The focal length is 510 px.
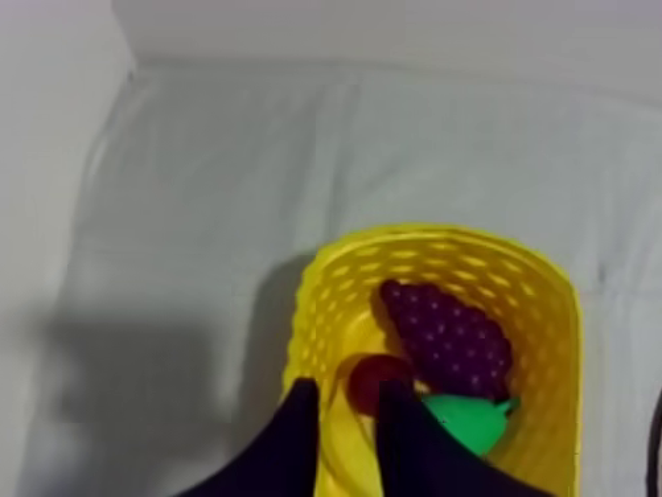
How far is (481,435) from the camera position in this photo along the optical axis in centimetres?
34.6

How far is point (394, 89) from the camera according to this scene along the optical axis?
0.51 metres

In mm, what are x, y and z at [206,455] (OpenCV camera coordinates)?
(-102, 170, 388)

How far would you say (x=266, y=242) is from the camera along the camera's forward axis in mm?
452

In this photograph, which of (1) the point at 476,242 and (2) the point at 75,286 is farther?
(2) the point at 75,286

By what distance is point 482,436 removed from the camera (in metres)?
0.35

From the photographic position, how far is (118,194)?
1.589 feet

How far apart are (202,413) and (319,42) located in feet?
1.25

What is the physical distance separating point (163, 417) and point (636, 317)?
430 millimetres

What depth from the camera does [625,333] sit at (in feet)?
1.32

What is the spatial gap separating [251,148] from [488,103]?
0.25m

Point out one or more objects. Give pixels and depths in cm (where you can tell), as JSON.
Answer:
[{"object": "basket", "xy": [552, 304], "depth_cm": 33.4}, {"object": "grapes", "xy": [448, 337], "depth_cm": 37.6}, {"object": "red fruit", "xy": [378, 380]}, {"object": "pear", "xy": [464, 418], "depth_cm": 34.7}]

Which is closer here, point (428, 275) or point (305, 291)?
point (305, 291)

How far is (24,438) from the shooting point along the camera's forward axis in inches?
15.21

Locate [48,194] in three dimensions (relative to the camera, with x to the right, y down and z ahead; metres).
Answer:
(-0.263, -0.050, 0.422)

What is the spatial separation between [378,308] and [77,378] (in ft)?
0.92

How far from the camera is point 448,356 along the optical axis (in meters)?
0.37

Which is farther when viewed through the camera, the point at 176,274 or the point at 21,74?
the point at 176,274
